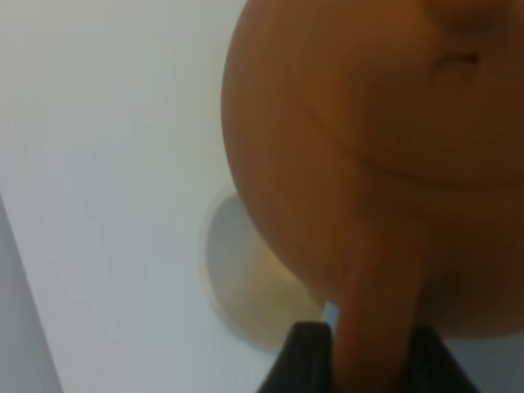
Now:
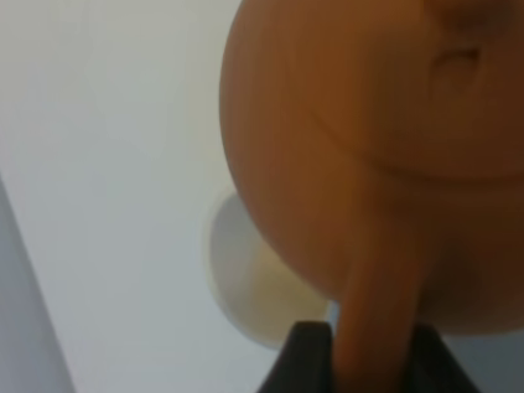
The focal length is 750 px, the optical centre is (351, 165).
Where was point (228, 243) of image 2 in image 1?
[227, 242]
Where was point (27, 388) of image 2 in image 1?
[11, 382]
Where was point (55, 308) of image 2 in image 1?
[43, 302]
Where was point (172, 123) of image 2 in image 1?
[174, 121]
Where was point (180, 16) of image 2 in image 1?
[187, 16]
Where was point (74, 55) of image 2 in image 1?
[78, 50]
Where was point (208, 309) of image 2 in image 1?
[200, 308]
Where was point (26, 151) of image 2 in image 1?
[23, 144]
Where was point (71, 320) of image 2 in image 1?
[59, 315]
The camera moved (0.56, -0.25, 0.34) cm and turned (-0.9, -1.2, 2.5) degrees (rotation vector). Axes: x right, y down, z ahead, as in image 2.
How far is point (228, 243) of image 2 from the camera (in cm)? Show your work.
In image 1: (227, 242)
Lens distortion: small
Without the rotation = (227, 242) rotated by (0.9, 1.2, -2.5) degrees = (246, 235)
Disparity in x = 246 - 228 = 18 px
Pixels from centre = 246 - 351 = -105 px
Depth = (focal length * move right - pixels from centre * move ahead) / disparity = (750 * 0.56 - (-105) * 0.34) / 18 = (420 - (-35.7)) / 18 = 455.7 / 18 = 25.3 cm
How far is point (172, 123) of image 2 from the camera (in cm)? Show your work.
In image 1: (174, 121)
Lens distortion: small
Without the rotation = (174, 121) rotated by (0.9, 1.2, -2.5) degrees = (188, 117)
Disparity in x = 188 - 172 = 16 px
Pixels from centre = 188 - 351 = -163 px
Depth = (focal length * move right - pixels from centre * move ahead) / disparity = (750 * 0.56 - (-163) * 0.34) / 16 = (420 - (-55.42)) / 16 = 475.42 / 16 = 29.7 cm
